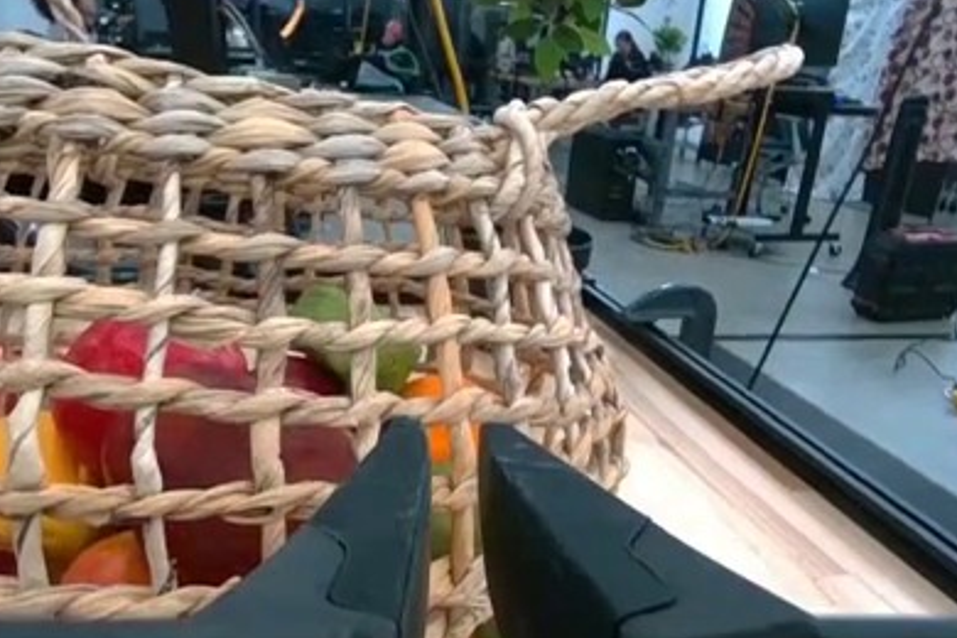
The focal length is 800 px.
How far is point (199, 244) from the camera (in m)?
0.19
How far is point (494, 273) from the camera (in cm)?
22.1
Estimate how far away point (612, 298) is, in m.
0.75
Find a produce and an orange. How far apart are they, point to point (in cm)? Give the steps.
Produce: pixel (111, 563), depth ≈ 17.4 cm
Orange: pixel (423, 386), depth ≈ 20.9 cm
Difference in the image plane ≈ 7.8 cm
Depth difference = 20.9 - 17.4 = 3.5 cm
Straight-line distance = sqrt(difference in the image plane^2 + depth difference^2) = sqrt(7.8^2 + 3.5^2) = 8.5 cm
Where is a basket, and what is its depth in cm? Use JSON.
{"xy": [280, 190], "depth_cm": 20.1}
